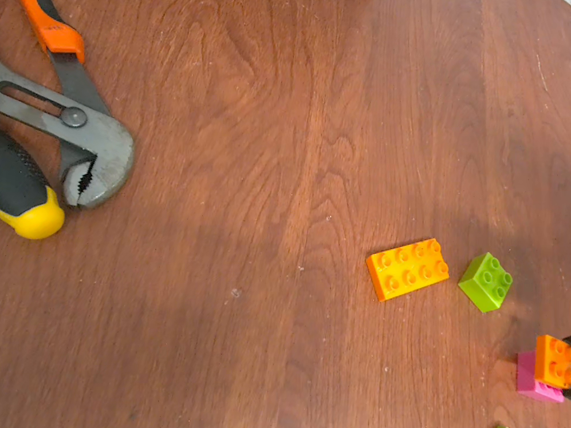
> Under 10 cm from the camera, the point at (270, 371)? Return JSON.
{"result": false}
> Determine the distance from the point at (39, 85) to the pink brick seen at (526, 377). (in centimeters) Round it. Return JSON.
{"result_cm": 37}
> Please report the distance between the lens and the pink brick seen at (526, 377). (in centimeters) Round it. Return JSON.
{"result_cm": 27}
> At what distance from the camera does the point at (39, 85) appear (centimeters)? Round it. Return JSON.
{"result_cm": 24}
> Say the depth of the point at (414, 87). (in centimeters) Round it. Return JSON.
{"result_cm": 36}
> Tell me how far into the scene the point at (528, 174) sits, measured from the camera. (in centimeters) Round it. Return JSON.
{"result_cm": 37}
